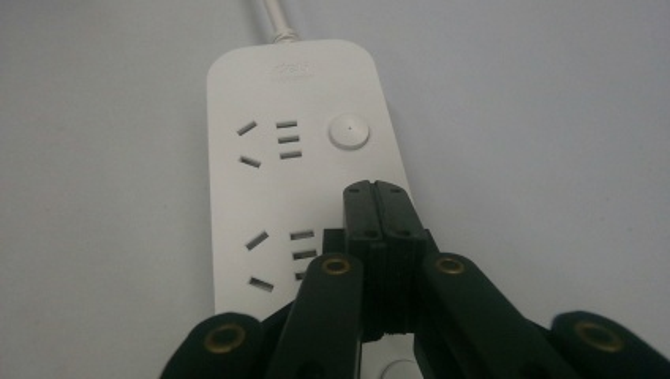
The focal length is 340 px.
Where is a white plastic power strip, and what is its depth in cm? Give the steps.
Location: (259, 101)
Edges: (208, 162), (399, 155)
Apparent size = sqrt((399 - 208)^2 + (162 - 155)^2) = 191 px
Physical size ≈ 6.7 cm
Distance from the camera = focal length * physical size / apparent size = 340 * 6.7 / 191 = 11.9 cm
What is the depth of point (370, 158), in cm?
12.1
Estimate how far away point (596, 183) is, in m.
0.159
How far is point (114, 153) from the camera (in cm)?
15.2
